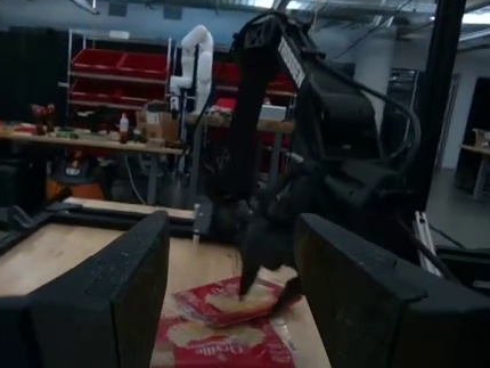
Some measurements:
Relative to my fingertips, how far to the side is the red packet at [195, 345]?
left: 21 mm

How much further along its pointing direction must the tool tip go to reach the level of the red packet at [195, 345]?
~237 mm

Measure how far the red packet at [195, 345] sits above or below the gripper's centerline in the wrist view.
down: 289 mm

